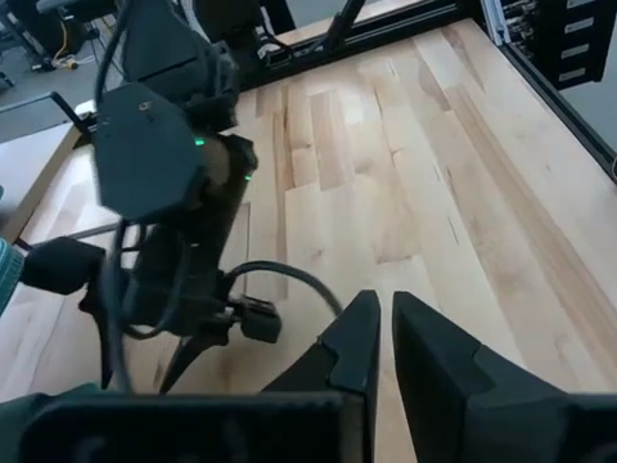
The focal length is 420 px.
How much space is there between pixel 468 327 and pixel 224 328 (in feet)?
0.611

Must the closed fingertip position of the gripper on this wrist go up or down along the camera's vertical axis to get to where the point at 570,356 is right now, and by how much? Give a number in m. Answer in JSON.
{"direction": "down", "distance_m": 0.069}

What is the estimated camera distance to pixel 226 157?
28.4 centimetres

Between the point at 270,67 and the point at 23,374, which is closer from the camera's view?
the point at 23,374

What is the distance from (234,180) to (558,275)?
0.264m

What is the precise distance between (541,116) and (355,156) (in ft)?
0.708

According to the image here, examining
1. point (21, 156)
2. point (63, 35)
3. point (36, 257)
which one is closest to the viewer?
point (36, 257)

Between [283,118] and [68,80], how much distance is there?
3.629 meters

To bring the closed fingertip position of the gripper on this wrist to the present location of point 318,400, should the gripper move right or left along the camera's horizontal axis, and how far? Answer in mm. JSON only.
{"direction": "left", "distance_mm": 19}

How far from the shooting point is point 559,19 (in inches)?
25.00

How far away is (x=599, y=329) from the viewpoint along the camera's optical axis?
0.927ft

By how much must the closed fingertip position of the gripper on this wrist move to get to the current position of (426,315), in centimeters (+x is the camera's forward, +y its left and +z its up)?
(-2.2, -0.4, 0.2)

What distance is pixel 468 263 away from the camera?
0.356m

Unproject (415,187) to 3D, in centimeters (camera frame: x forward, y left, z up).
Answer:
(43.7, -11.5, 4.7)

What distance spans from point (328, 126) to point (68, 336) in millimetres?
392

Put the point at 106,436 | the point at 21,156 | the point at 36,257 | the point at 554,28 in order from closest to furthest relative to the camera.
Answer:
the point at 106,436 < the point at 36,257 < the point at 21,156 < the point at 554,28

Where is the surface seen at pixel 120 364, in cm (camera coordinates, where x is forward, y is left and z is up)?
(32.0, 13.9, -9.9)

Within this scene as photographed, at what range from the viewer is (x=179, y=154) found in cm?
23.7

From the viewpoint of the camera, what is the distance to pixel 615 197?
0.346 m

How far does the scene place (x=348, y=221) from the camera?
43.7 cm

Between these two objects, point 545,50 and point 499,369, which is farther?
point 545,50

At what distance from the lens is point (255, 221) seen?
1.598 ft

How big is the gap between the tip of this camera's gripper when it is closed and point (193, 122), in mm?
229

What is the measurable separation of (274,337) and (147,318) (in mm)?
107

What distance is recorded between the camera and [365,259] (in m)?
0.398

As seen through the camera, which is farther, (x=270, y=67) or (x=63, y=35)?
(x=63, y=35)

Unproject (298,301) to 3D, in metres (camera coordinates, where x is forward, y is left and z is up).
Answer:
(0.393, 0.008, -0.066)
